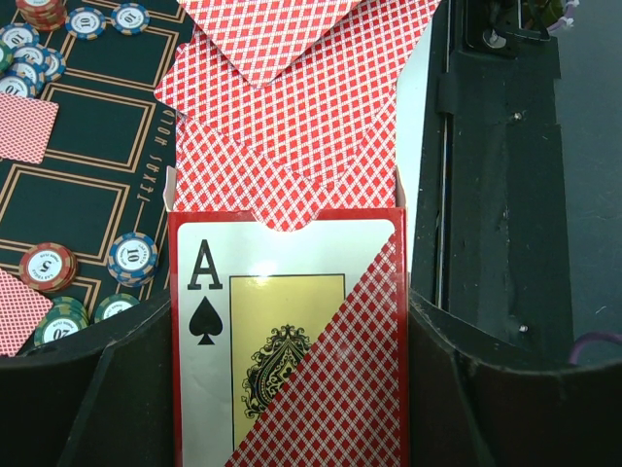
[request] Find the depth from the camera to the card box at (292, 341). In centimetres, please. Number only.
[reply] 10.2
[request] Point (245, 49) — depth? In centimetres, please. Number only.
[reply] 11.3
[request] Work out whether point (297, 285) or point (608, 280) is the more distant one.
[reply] point (608, 280)
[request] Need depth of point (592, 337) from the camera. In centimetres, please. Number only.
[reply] 38.1
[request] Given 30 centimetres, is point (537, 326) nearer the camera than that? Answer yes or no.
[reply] no
